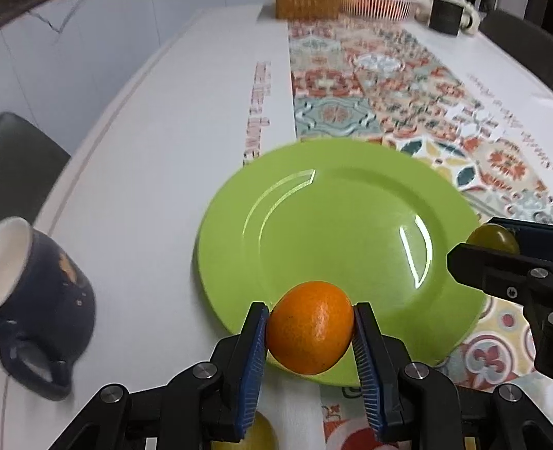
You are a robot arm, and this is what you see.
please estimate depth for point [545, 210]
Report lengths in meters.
Roughly 0.247 meters.
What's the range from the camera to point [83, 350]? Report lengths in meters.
Roughly 0.194 meters.
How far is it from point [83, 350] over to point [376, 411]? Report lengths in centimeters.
Roughly 22.0 centimeters.
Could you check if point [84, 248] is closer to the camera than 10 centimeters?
No.
